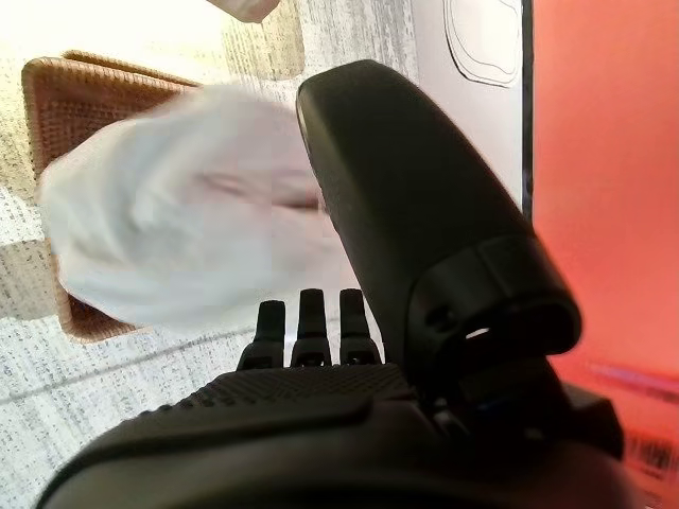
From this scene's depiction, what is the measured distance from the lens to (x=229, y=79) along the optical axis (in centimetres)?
79.7

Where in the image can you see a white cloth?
(179, 244)

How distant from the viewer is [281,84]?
2.986 feet
